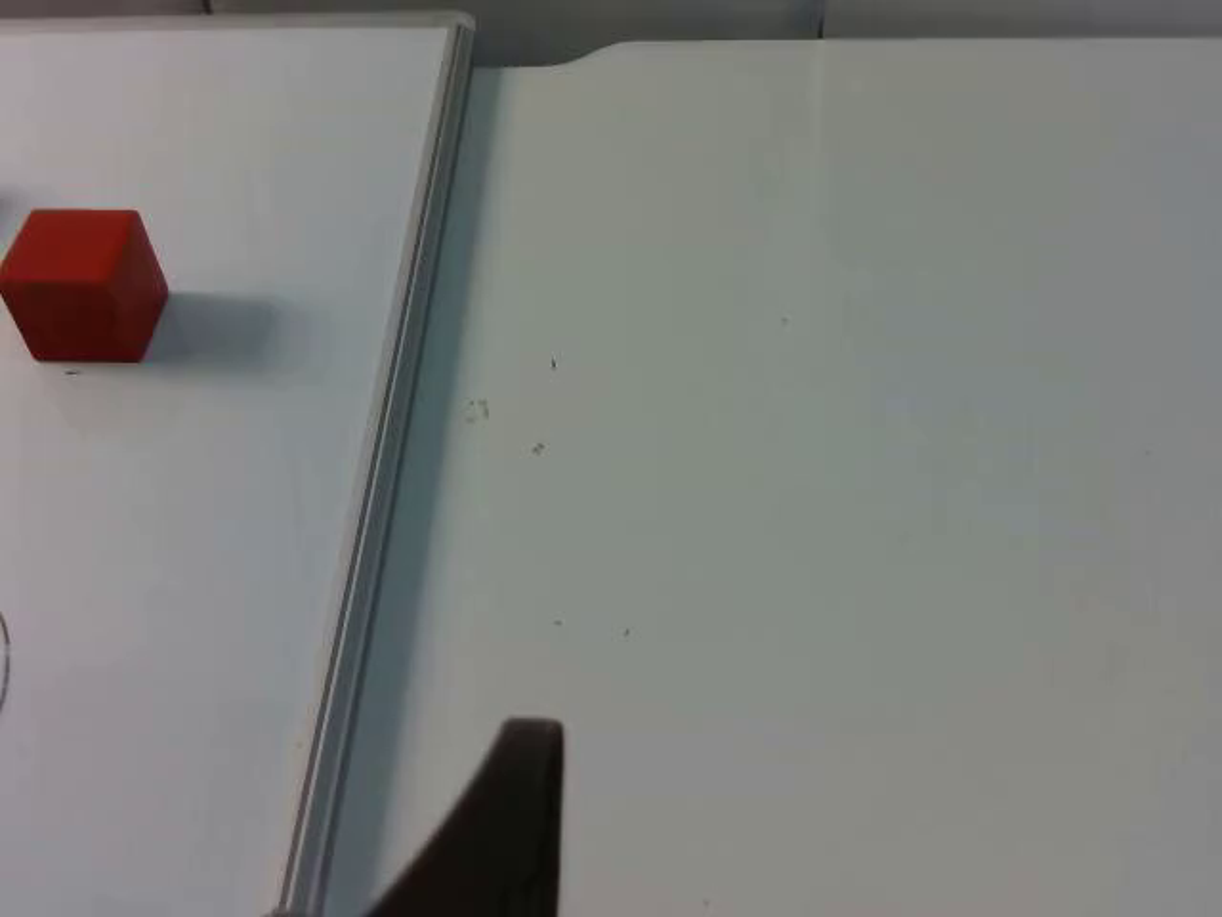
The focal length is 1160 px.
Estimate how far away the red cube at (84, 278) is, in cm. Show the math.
Physical span ≈ 6.6 cm
Edge pixels: (84, 211), (84, 360)
Span in the image = 360 − 211 = 149 px
Distance from the camera = focal length × physical span / span in the image = 1160 × 6.6 / 149 = 51.4 cm
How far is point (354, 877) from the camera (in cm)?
39.0
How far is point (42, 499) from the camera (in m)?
0.492
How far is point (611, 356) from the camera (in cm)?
55.0
